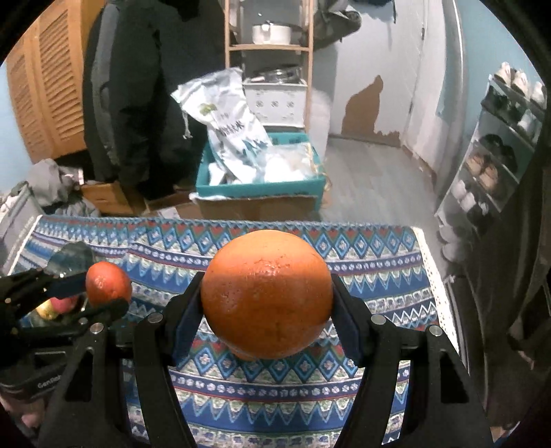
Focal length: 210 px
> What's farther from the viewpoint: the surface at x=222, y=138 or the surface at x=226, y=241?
The surface at x=222, y=138 is more distant.
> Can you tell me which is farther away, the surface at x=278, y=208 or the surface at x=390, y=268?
Looks like the surface at x=278, y=208.
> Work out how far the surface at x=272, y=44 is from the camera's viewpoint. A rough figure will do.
The camera is 54 centimeters from the surface at x=272, y=44.
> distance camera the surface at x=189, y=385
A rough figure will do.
Approximately 22 centimeters.
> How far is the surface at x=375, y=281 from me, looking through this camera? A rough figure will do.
Somewhere near 33 centimeters.
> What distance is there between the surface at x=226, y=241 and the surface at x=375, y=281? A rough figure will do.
About 28 centimeters apart.
